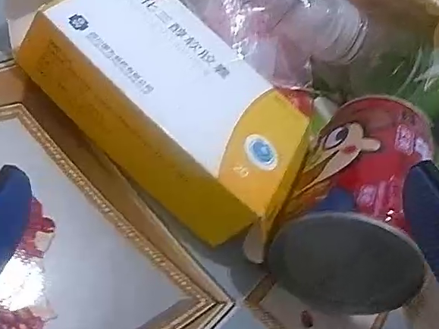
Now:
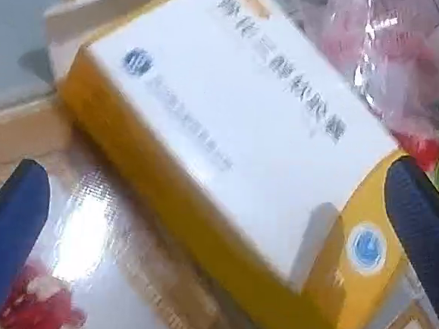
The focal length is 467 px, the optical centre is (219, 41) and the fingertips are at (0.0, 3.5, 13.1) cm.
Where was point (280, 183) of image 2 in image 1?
[188, 102]
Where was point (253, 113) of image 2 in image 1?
[162, 58]
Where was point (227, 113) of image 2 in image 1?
[143, 57]
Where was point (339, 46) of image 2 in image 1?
[218, 21]
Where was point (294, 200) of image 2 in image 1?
[200, 115]
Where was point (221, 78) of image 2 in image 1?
[136, 35]
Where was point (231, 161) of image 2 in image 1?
[151, 86]
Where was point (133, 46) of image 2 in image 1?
[73, 13]
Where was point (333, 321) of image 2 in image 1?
[249, 204]
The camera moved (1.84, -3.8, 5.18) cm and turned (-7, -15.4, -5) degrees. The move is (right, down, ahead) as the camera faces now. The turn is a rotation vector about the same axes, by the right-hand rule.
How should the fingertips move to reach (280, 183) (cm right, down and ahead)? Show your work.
Same point in image 1: (188, 102)
Lens distortion: small
Without the rotation = (188, 102) rotated by (7, 15.4, 5) degrees = (312, 47)
Disparity in y = 47 - 183 = -136 px
Pixels from centre = 47 - 41 = 6 px
Depth = (focal length * move down - pixels from centre * move ahead) / disparity = (467 * (-3.8) - 6 * 5.18) / (-136) = (-1774.6 - 31.08) / (-136) = -1805.68 / (-136) = 13.3 cm
Right of the camera = (x - centre x) * depth / focal length = (280 - 219) * 13.3 / 467 = 1.7 cm
Down from the camera = (y - centre y) * depth / focal length = (183 - 41) * 13.3 / 467 = 4.0 cm
Offset = (right, down, depth) - fingertips = (1.7, 4.0, 13.3) - (0.0, 3.5, 13.1) = (1.7, 0.5, 0.2) cm
Would the fingertips close on that exact spot? yes
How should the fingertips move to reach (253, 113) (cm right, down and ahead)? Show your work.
Same point in image 1: (162, 58)
Lens distortion: small
Without the rotation = (162, 58) rotated by (7, 15.4, 5) degrees = (290, 1)
Disparity in y = 1 - 113 = -112 px
Pixels from centre = 1 - 41 = -40 px
Depth = (focal length * move down - pixels from centre * move ahead) / disparity = (467 * (-3.8) - (-40) * 5.18) / (-112) = (-1774.6 - (-207.2)) / (-112) = -1567.4 / (-112) = 14.0 cm
Right of the camera = (x - centre x) * depth / focal length = (253 - 219) * 14.0 / 467 = 1.0 cm
Down from the camera = (y - centre y) * depth / focal length = (113 - 41) * 14.0 / 467 = 2.2 cm
Offset = (right, down, depth) - fingertips = (1.0, 2.2, 14.0) - (0.0, 3.5, 13.1) = (1.0, -1.3, 0.9) cm
Would the fingertips close on that exact spot? maybe
